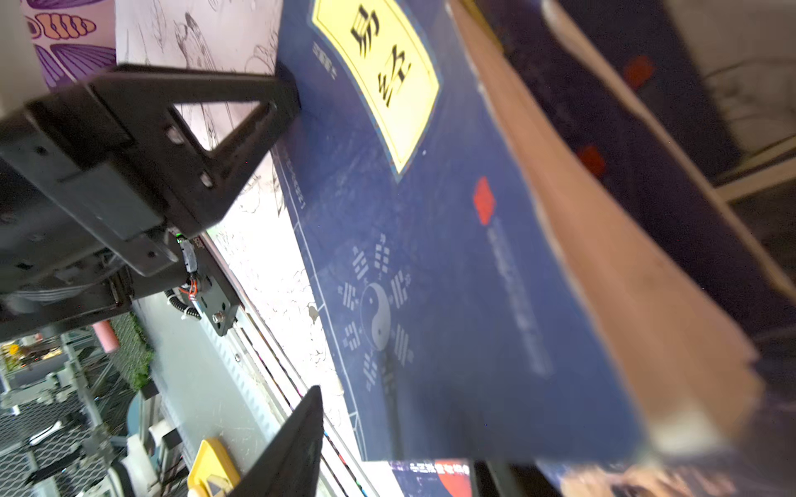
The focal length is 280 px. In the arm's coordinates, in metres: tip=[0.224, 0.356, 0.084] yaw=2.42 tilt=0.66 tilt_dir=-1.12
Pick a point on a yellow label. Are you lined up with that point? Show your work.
Yellow label: pixel (369, 30)
Where the gripper would land if lowered straight down: (465, 315)
Error right in the image ≈ -0.022 m
Error up in the image ≈ 0.116 m
Image right, in the arm's axes = (cos(yaw), sin(yaw)) = (cos(2.42), sin(2.42)) = (-0.751, 0.661)
Image up, in the arm's axes = (-sin(yaw), cos(yaw)) = (-0.661, -0.751)
Move = error right × image right + error up × image up = -0.022 × (-0.751, 0.661) + 0.116 × (-0.661, -0.751) = (-0.060, -0.102) m
New position = tip + move = (0.224, 0.356) + (-0.060, -0.102) = (0.164, 0.254) m
Distance to move = √((-0.060)² + (-0.102)²) = 0.118 m
Lined up (within 0.02 m)? 0.118 ≥ 0.02, so no
